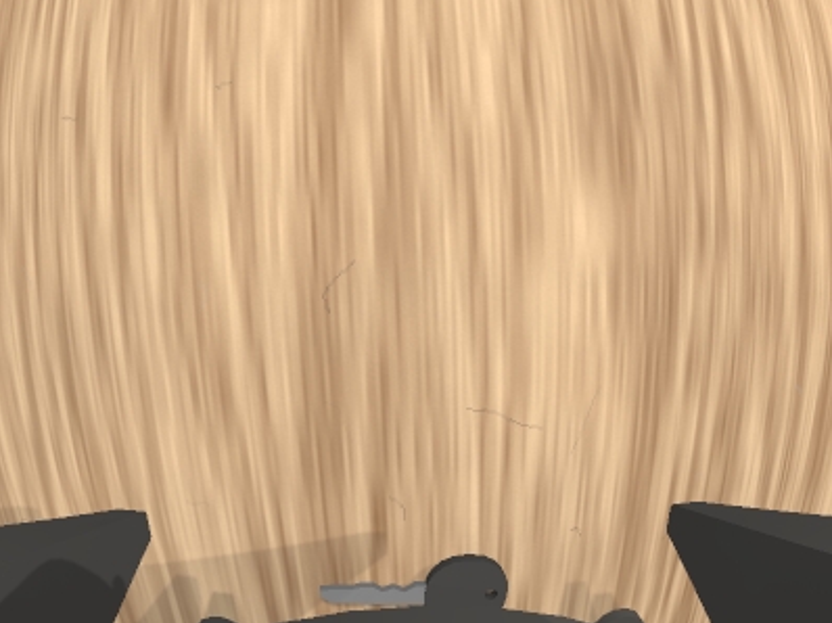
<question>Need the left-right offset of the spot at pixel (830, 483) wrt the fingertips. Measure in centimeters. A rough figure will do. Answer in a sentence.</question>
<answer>To line the gripper up with the spot at pixel (830, 483), it needs to move 17cm to the right.</answer>
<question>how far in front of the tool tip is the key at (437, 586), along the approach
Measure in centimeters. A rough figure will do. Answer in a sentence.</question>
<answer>For the fingertips to be even with the key at (437, 586), the arm must advance 4cm.</answer>
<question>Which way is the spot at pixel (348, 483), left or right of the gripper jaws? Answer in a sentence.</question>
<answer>The side of the gripper that the spot at pixel (348, 483) is on is the left.</answer>
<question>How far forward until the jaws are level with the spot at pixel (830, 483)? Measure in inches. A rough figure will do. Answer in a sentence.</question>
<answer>The along-axis distance from the fingertips to the spot at pixel (830, 483) works out to 2in.</answer>
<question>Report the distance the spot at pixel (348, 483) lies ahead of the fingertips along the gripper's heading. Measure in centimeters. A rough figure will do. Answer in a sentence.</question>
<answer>The forward offset of the spot at pixel (348, 483) from the gripper's fingertips along the tool axis is 4cm.</answer>
